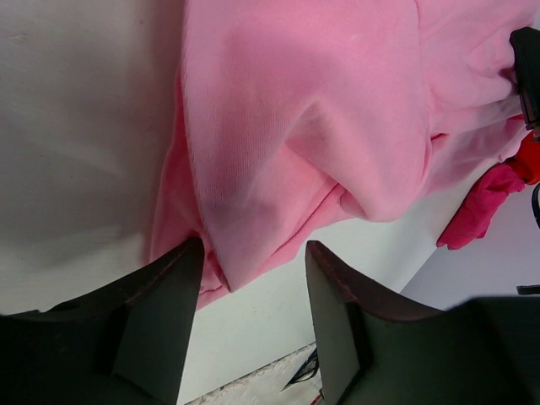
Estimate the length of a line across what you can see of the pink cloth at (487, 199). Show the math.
Actual span ≈ 18.4 cm
Endpoints: (448, 248), (512, 169)
Span in the image = sqrt((512 - 448)^2 + (248 - 169)^2) = 102 px
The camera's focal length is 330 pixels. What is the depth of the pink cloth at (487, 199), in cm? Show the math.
Distance from the camera = focal length * actual span / span in the image = 330 * 18.4 / 102 = 59.5 cm
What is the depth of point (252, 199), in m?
0.136
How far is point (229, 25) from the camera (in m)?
0.099
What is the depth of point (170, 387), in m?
0.097
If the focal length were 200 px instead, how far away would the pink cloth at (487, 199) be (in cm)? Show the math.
Distance from the camera = focal length * actual span / span in the image = 200 * 18.4 / 102 = 36.1 cm
